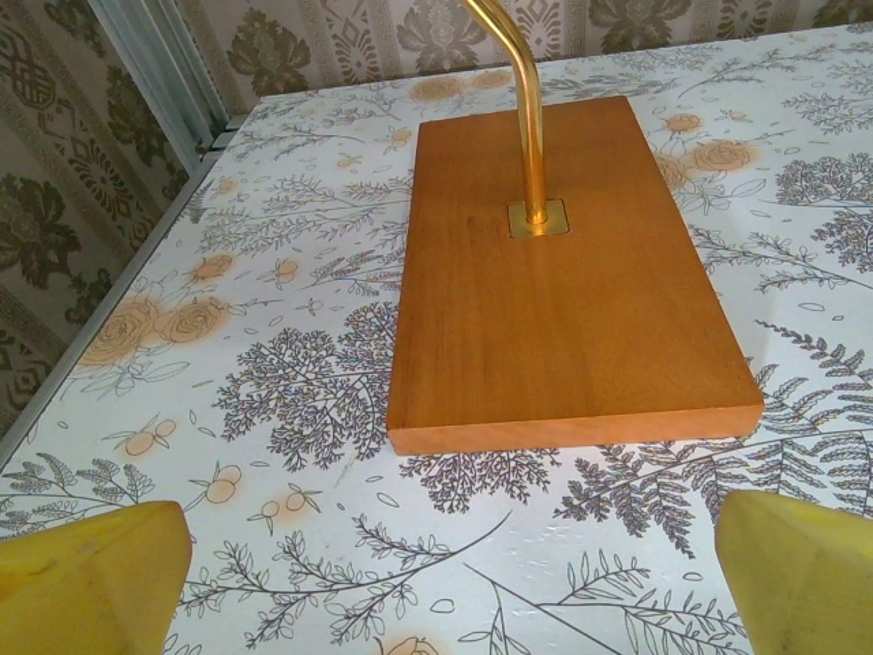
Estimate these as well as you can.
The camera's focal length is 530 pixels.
For the fingers to point straight at the gold stem, how much horizontal and vertical travel is needed? Answer in a sentence.
3.0 cm to the right and 5.9 cm up should do it.
Give the depth of the gold stem relative to the camera. Tell me briefly.
About 20.1 cm from the camera.
Quick sanity check: is the orange-brown wooden slab closer than 7 cm to the end effector tips?
no
